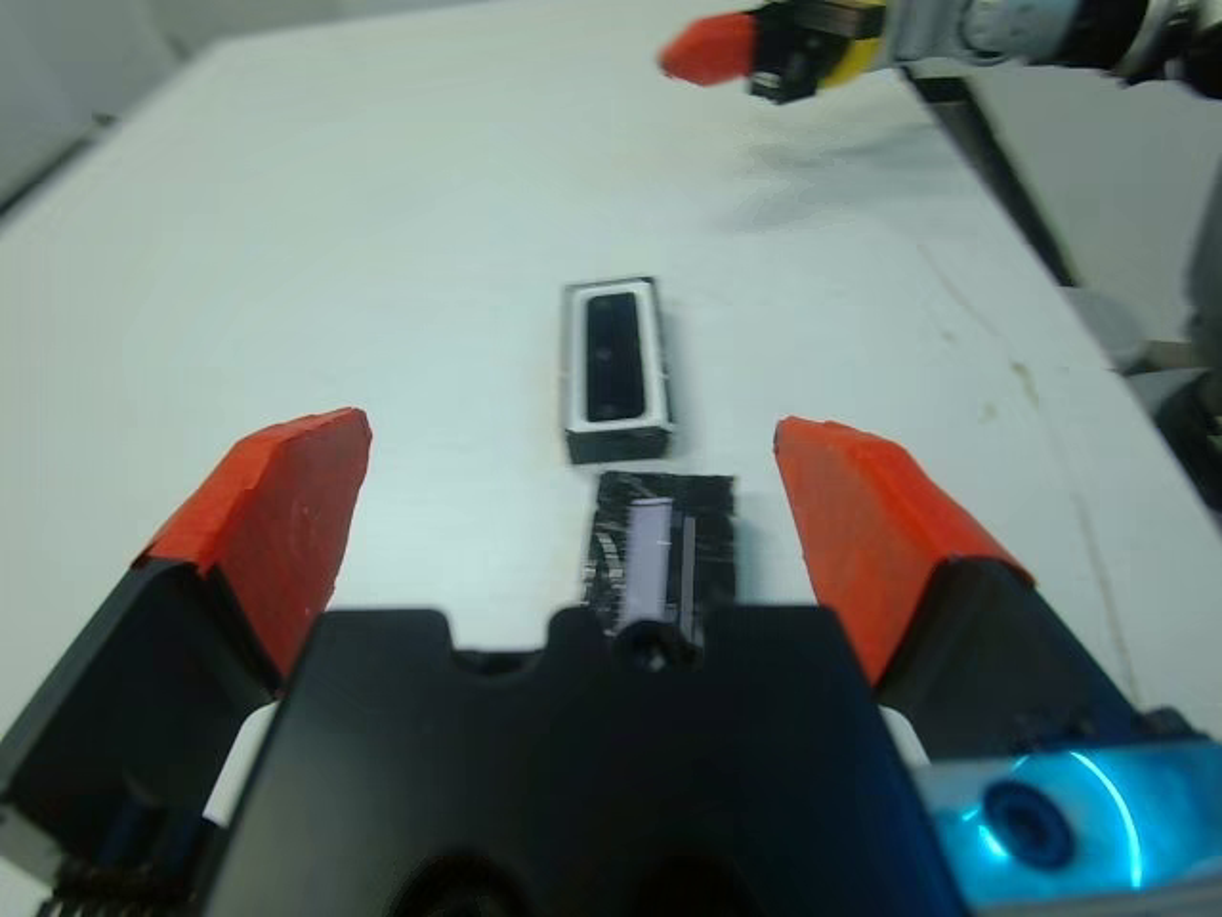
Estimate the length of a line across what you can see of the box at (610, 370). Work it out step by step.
Real size ≈ 5.3 cm
Endpoints: (561, 376), (665, 365)
Size in the image = √((665 - 561)² + (376 - 365)²) = 105 px
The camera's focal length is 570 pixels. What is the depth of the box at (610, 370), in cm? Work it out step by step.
Distance = focal length × real size / size in the image = 570 × 5.3 / 105 = 28.8 cm
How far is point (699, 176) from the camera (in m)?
0.432
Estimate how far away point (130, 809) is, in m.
0.061
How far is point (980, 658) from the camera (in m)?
0.070
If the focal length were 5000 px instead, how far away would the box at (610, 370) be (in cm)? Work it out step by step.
Distance = focal length × real size / size in the image = 5000 × 5.3 / 105 = 252.4 cm
